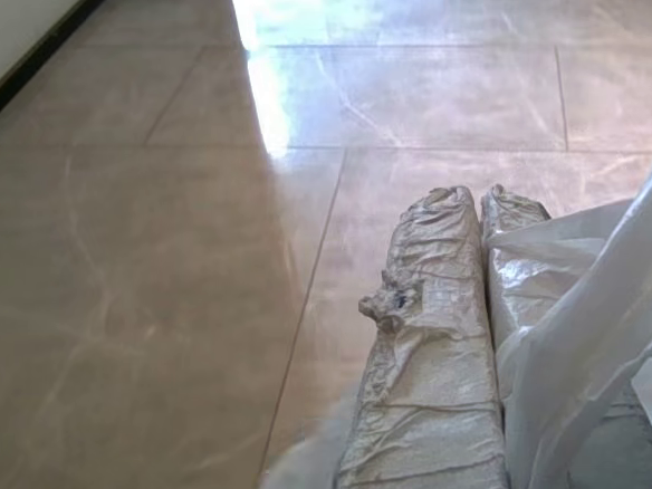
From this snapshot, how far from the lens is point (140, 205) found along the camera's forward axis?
1310 millimetres

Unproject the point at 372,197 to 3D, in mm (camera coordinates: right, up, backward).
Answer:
(81, 81, -1249)

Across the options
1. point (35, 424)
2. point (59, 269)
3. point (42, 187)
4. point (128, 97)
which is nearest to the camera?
point (35, 424)

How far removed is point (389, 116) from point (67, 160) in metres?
0.62

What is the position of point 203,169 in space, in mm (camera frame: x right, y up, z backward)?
(-222, 138, -1372)

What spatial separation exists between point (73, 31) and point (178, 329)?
112.1 centimetres

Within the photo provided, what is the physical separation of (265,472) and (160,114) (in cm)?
89.4

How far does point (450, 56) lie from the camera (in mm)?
1592

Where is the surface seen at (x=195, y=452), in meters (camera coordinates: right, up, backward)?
(-0.158, -0.257, -0.912)

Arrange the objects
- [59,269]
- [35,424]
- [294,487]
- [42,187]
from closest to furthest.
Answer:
[294,487] → [35,424] → [59,269] → [42,187]

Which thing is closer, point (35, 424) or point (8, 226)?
point (35, 424)

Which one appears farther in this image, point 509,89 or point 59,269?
point 509,89

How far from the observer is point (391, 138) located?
1.37m

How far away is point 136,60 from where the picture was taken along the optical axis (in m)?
1.73

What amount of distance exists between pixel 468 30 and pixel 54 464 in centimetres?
126.6

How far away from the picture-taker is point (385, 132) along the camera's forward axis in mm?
1396

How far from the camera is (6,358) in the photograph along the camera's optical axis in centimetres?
107.3

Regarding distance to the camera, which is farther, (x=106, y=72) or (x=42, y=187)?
(x=106, y=72)

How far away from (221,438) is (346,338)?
0.22m

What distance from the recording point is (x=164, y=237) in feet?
4.06

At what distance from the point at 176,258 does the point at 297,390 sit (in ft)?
1.13

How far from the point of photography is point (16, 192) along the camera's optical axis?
1383 mm

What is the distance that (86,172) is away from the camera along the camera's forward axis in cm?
140.2
